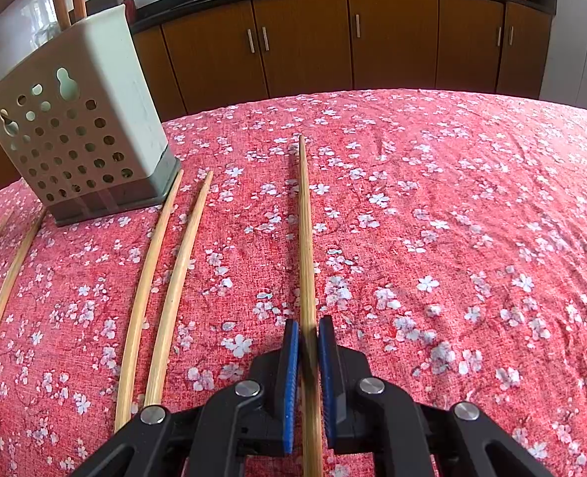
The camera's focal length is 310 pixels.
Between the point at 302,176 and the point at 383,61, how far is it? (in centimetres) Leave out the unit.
124.9

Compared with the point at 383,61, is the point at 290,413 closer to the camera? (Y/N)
Y

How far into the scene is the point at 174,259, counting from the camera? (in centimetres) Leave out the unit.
16.8

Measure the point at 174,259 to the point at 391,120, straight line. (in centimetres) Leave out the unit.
20.7

